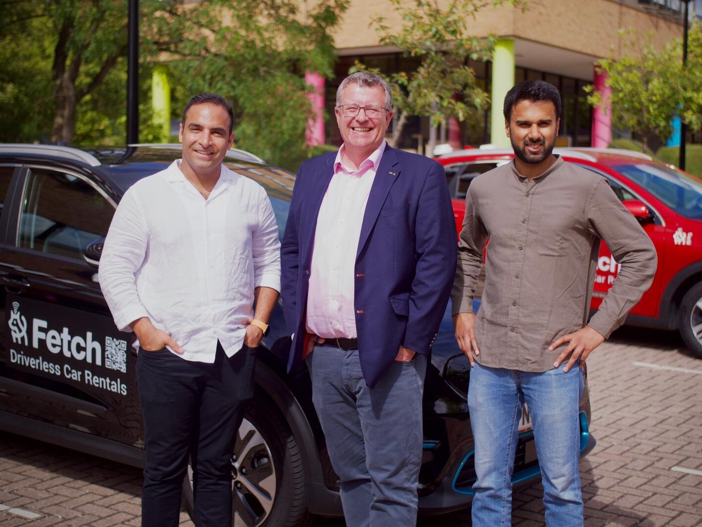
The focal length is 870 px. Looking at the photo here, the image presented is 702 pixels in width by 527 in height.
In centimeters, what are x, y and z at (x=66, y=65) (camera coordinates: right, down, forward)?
(-549, -383, 1692)

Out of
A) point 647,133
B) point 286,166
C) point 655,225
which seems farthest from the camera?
point 647,133

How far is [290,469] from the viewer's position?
360 centimetres

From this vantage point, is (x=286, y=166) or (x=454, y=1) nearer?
(x=454, y=1)

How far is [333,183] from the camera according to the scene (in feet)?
10.4

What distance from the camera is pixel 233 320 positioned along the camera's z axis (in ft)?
10.5

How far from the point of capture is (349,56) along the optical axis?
2647 centimetres

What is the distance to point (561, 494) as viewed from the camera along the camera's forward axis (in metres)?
2.97

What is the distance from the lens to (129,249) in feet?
10.3

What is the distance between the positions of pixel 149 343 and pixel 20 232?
1911 millimetres

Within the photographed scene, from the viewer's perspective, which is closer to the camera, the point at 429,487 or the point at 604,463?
the point at 429,487

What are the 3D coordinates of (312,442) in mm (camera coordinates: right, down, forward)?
(-155, 730, 3547)

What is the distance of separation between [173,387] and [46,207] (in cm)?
190

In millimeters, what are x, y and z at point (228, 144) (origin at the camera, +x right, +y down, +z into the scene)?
(-460, -447, 3287)

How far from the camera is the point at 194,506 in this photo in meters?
3.32

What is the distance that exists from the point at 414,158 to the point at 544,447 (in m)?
1.11

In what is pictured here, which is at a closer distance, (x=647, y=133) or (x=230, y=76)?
(x=230, y=76)

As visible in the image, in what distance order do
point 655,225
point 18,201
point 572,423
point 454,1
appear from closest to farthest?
point 572,423 → point 18,201 → point 655,225 → point 454,1

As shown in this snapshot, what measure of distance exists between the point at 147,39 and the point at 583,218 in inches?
376

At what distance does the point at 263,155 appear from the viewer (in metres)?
11.7

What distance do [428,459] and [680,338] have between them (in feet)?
19.0

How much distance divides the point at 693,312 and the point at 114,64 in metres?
8.84

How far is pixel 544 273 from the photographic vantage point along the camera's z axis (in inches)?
117
